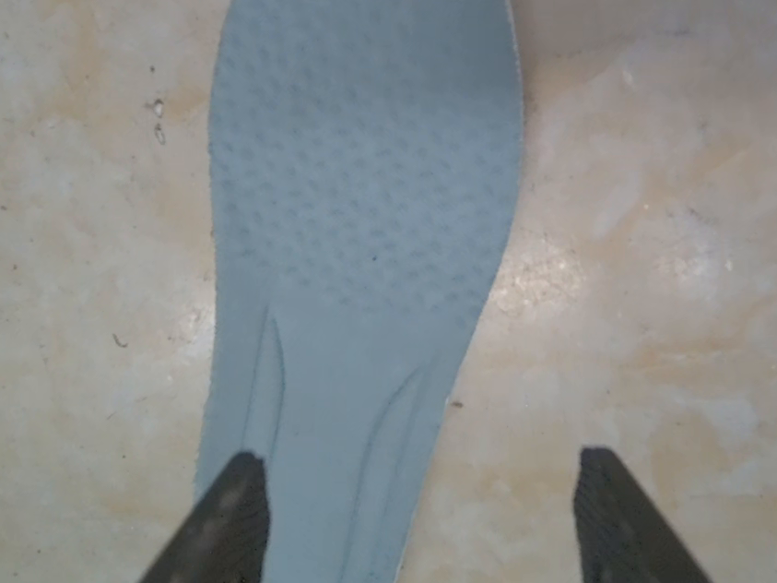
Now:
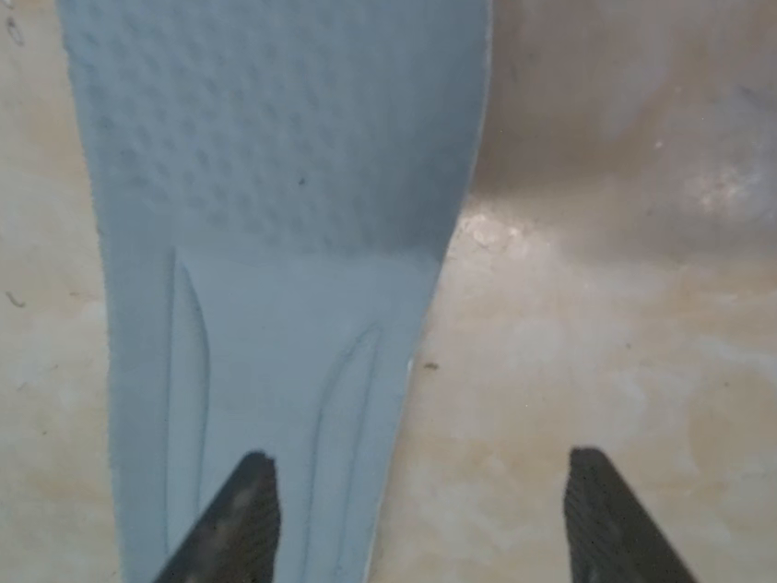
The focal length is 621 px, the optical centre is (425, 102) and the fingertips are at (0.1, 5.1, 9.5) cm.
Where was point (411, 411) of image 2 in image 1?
[440, 441]
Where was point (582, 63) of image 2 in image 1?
[581, 185]
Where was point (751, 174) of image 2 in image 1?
[696, 268]
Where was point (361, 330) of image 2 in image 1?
[409, 373]
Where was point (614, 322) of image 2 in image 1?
[597, 373]
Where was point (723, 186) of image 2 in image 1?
[676, 275]
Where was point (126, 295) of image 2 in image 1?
[227, 339]
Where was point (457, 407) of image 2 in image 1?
[475, 438]
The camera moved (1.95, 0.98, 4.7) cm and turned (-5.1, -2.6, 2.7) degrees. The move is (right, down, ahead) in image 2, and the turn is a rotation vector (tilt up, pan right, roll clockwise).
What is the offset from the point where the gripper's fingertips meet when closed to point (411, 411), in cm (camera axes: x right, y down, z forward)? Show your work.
In image 1: (440, 441)
Lens distortion: small
Corrected for the turn = (440, 441) rotated by (5.1, 2.6, -2.7) degrees = (481, 372)
Disparity in x = 481 - 411 = 70 px
Pixels from centre = 481 - 425 = 56 px
Depth = (focal length * move right - pixels from centre * move ahead) / disparity = (621 * 1.95 - 56 * 4.7) / 70 = (1210.95 - 263.2) / 70 = 947.75 / 70 = 13.5 cm
Right of the camera: about -0.3 cm
Down from the camera: about 6.3 cm
From the fingertips = (right, down, depth) - fingertips = (-0.3, 6.3, 13.5) - (0.1, 5.1, 9.5) = (-0.4, 1.2, 4.0) cm
Would the fingertips close on that exact spot? no
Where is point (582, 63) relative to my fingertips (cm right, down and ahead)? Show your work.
In image 1: (581, 185)
Lens distortion: small, but non-square pixels can throw off triangulation
Depth by eye: about 10.8 cm
Right of the camera = (x - centre x) * depth / focal length = (582 - 425) * 10.8 / 621 = 2.7 cm
Down from the camera = (y - centre y) * depth / focal length = (63 - 102) * 10.8 / 621 = -0.7 cm
From the fingertips = (right, down, depth) - fingertips = (2.7, -0.7, 10.8) - (0.1, 5.1, 9.5) = (2.6, -5.8, 1.3) cm
Would the fingertips close on that exact spot? no
